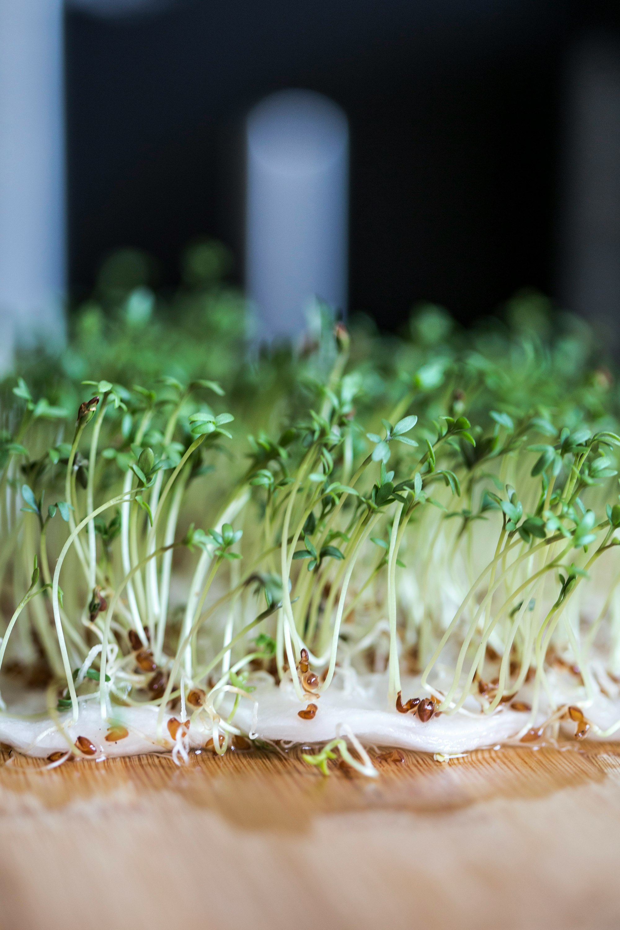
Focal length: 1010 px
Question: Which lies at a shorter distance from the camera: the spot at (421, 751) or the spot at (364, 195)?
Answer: It looks like the spot at (421, 751) is nearer.

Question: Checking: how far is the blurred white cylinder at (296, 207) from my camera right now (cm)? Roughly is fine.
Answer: 39 centimeters, roughly.

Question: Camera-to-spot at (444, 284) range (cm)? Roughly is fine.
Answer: Close to 40 centimeters.

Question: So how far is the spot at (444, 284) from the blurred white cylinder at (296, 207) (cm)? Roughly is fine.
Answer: Roughly 6 centimeters.

